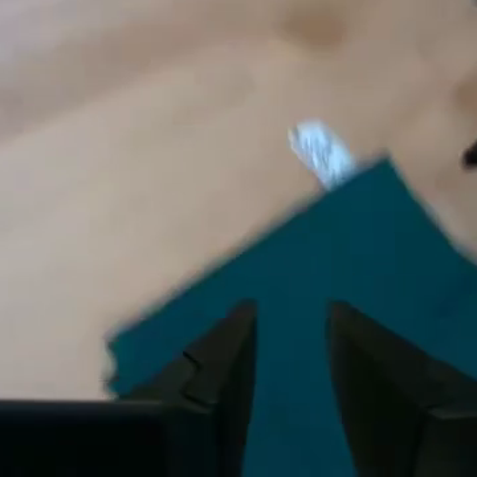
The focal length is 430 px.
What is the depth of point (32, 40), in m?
0.267
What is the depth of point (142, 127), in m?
0.269
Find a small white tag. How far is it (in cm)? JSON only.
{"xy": [318, 146], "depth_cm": 31.4}
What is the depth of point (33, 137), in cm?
24.2
